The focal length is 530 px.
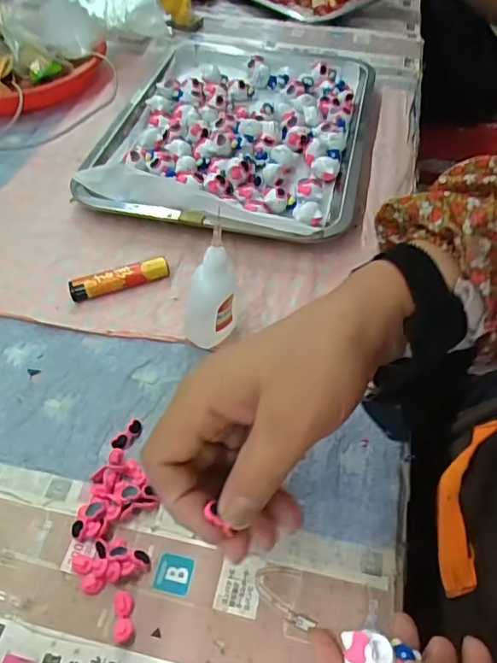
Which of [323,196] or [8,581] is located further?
[323,196]

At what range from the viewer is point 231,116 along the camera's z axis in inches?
21.97

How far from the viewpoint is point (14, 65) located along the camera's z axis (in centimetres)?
63.3

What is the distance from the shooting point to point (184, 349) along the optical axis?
1.297 feet

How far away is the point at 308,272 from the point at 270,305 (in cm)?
4.7

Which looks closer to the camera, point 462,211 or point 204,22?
point 462,211

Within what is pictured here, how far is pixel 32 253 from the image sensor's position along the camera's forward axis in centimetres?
46.4

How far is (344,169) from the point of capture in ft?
1.72

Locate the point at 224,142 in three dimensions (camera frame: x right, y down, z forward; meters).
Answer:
(-0.023, -0.180, 0.504)

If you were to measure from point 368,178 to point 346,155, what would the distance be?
33mm

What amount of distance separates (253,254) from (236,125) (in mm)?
179

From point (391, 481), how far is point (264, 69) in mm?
481

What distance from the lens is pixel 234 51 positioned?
0.65m

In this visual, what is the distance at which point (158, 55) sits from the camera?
697mm

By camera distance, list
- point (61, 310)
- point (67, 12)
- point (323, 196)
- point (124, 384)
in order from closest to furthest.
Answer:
point (124, 384)
point (61, 310)
point (323, 196)
point (67, 12)

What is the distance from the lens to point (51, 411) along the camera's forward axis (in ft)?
1.19

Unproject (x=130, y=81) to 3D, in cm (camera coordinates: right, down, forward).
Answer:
(-15.5, -32.8, 69.7)

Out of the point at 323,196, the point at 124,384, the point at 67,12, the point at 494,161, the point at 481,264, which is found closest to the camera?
the point at 481,264

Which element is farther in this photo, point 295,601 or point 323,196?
point 323,196

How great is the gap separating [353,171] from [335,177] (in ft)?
0.10

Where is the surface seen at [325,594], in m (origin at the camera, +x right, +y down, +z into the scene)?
(0.042, 0.144, 0.290)

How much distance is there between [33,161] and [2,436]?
12.23 inches

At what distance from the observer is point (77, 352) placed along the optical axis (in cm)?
39.4
